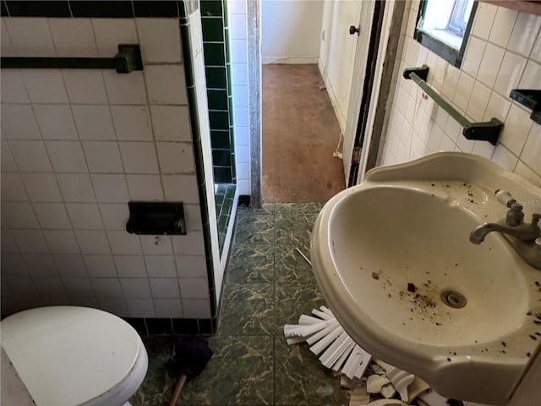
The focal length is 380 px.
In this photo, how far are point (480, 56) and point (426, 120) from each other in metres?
0.38

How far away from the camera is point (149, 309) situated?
154cm

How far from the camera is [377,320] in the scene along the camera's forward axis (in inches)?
27.2

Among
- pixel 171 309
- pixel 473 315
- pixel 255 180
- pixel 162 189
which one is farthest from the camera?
pixel 255 180

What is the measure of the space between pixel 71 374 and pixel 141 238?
0.48 meters

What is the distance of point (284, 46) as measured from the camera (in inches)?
213

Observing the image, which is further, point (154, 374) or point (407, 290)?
point (154, 374)

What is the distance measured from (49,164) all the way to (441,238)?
3.93 feet

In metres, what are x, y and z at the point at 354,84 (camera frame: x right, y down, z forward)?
(0.55, -0.78, 2.47)

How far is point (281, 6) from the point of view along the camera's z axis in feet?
16.5

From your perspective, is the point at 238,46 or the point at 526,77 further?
the point at 238,46

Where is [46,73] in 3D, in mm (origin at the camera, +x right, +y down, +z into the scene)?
(-628, -364, 1059)

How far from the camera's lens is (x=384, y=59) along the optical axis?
6.07 ft

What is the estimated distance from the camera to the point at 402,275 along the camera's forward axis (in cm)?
99

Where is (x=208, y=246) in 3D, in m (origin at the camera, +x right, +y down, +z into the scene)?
(-0.23, 0.16, 1.38)

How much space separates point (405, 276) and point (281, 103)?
3.38 metres

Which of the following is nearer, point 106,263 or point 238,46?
point 106,263

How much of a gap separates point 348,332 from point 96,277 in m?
1.10

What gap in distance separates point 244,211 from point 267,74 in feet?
10.4

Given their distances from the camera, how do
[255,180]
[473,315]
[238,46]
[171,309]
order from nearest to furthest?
[473,315]
[171,309]
[238,46]
[255,180]

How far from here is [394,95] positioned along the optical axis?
1883 millimetres

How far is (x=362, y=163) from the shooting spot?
2.27 m

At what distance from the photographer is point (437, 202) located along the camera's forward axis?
985 millimetres
